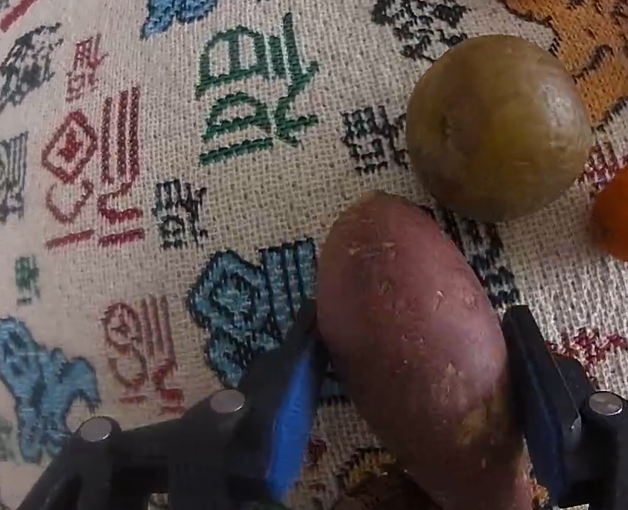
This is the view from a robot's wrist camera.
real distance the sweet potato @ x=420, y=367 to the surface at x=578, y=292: 6.4 cm
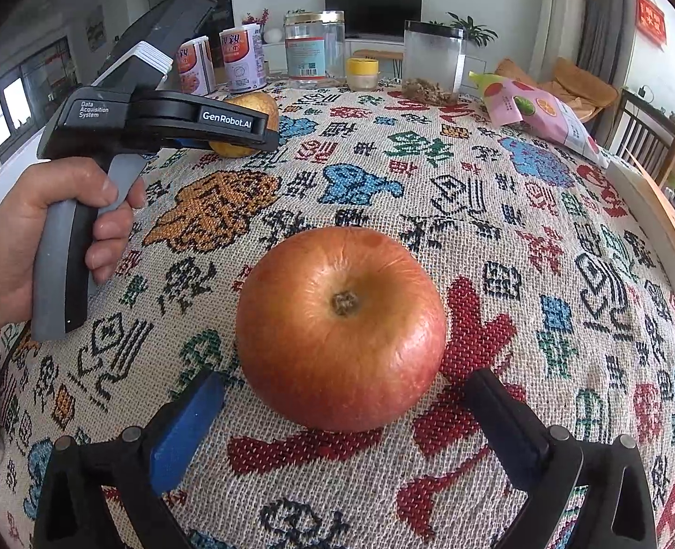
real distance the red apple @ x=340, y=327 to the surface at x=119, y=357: 12.7 cm
